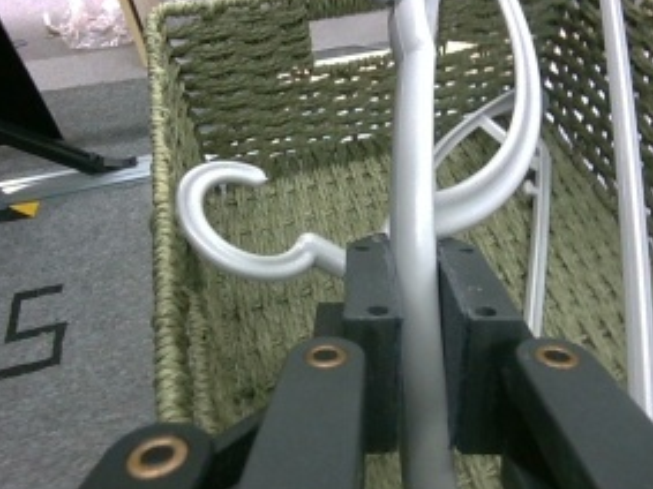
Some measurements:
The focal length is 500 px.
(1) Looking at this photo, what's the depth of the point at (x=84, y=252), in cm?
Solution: about 111.9 cm
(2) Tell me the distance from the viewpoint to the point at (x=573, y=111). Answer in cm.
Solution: about 32.5 cm
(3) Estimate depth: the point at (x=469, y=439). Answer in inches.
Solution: about 3.3 in
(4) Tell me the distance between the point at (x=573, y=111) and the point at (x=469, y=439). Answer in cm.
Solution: about 30.7 cm
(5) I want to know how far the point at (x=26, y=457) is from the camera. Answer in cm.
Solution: about 85.3 cm
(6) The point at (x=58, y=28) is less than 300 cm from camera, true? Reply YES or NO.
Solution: YES
